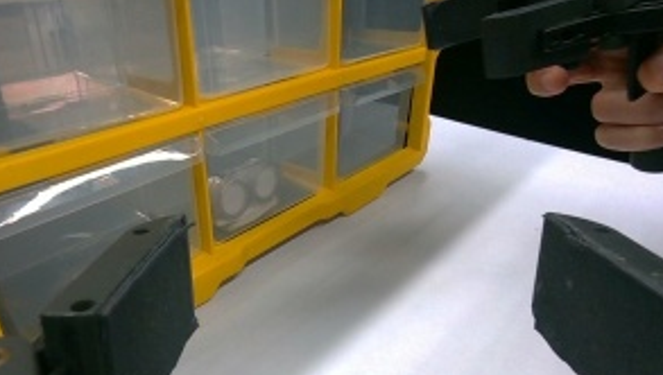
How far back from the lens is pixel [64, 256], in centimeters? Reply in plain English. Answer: Measured from the camera, pixel [64, 256] is 23.6 cm away.
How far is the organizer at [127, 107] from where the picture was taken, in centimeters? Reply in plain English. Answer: The z-distance from the camera to the organizer at [127, 107] is 23.8 cm.
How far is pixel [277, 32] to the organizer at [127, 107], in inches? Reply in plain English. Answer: The straight-line distance between pixel [277, 32] and the organizer at [127, 107] is 4.3 in.
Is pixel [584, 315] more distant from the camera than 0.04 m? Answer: yes
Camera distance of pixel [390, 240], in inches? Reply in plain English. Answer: The z-distance from the camera to pixel [390, 240] is 14.8 in.
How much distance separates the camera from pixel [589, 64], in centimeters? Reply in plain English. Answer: From where the picture was taken, pixel [589, 64] is about 26.9 cm away.
